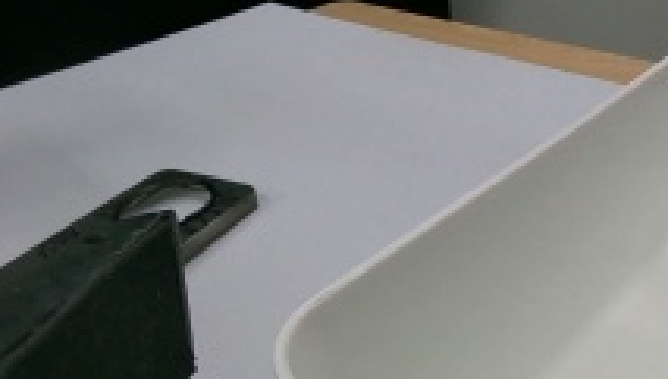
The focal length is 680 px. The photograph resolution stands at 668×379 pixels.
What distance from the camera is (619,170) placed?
245 millimetres

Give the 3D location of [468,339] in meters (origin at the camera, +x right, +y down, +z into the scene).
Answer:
(0.042, 0.047, 0.209)

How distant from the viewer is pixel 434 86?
20.10 inches

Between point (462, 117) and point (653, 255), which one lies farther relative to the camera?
point (462, 117)

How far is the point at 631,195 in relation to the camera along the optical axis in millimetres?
258

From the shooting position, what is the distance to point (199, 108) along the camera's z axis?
552mm

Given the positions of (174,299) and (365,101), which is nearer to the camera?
(174,299)

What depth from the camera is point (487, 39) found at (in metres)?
0.624

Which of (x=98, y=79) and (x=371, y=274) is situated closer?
(x=371, y=274)

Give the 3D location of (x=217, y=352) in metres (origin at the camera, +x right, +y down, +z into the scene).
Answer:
(-0.047, 0.069, 0.299)

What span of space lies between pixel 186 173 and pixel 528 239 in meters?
0.262

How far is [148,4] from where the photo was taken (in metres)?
1.250

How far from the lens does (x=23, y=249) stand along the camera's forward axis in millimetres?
404

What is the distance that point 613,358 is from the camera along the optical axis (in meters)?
0.245

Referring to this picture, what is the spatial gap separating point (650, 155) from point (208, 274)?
21.6 centimetres

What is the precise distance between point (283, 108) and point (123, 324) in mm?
448

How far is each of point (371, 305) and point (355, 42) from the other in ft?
1.593
